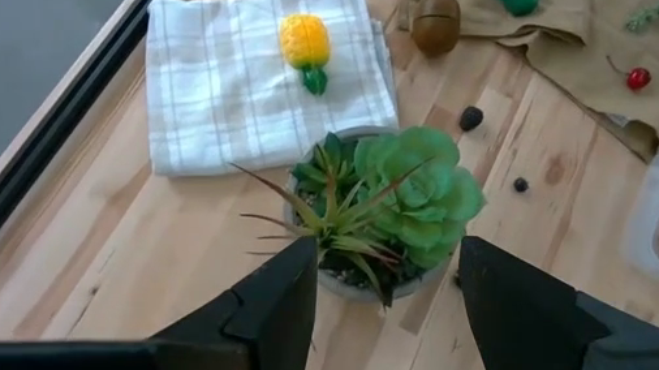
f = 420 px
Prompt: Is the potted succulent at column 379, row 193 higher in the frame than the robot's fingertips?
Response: Yes.

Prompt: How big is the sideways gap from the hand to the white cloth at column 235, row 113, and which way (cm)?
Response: Something like 13.6 cm left.

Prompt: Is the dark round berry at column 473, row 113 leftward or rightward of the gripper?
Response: Right, as far as I can tell.

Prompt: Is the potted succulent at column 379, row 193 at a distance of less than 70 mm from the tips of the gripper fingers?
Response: No

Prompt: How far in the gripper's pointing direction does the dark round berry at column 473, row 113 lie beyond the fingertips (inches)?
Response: I'd say 13.9 in.

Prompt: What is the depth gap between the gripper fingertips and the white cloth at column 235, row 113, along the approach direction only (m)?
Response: Looks like 0.329 m.

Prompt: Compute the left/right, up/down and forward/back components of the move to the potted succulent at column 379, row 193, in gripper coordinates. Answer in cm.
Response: Move 0.3 cm right, 3.9 cm down and 14.7 cm forward.

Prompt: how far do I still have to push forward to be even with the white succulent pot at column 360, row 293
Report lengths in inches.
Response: 6.2 in from the fingertips.

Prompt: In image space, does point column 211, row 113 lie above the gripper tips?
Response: Yes.

